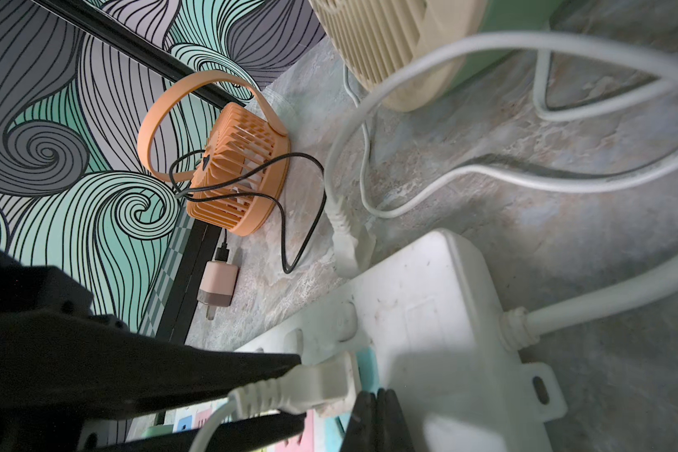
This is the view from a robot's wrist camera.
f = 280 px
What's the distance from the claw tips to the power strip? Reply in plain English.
Measured from the fingertips, the power strip is 1.3 inches away.
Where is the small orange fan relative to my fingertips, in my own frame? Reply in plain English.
For the tool tip to get to the small orange fan, move it 5.1 inches left, 2.0 inches up and 9.4 inches forward.
